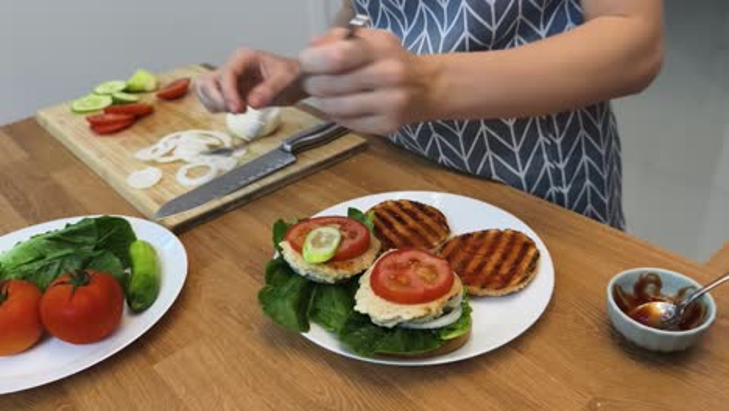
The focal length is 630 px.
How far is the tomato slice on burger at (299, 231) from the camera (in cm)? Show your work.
Edges: (284, 239), (371, 239)
True size ~ 10.2 cm
Size in pixels = 371 - 284 = 87 px
Distance from the camera = focal length * true size / size in pixels = 630 * 10.2 / 87 = 73.9 cm
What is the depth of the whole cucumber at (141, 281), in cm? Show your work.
Edges: (142, 239), (138, 314)
True size ~ 9.2 cm
Size in pixels = sqrt((142 - 138)**2 + (314 - 239)**2) = 75 px
Distance from the camera = focal length * true size / size in pixels = 630 * 9.2 / 75 = 77.3 cm
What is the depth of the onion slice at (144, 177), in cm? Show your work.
Edges: (126, 182), (162, 172)
True size ~ 6.2 cm
Size in pixels = sqrt((162 - 126)**2 + (182 - 172)**2) = 37 px
Distance from the camera = focal length * true size / size in pixels = 630 * 6.2 / 37 = 105.6 cm
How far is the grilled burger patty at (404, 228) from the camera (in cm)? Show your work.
Edges: (373, 223), (449, 226)
True size ~ 10.2 cm
Size in pixels = sqrt((449 - 373)**2 + (226 - 223)**2) = 76 px
Distance from the camera = focal length * true size / size in pixels = 630 * 10.2 / 76 = 84.6 cm
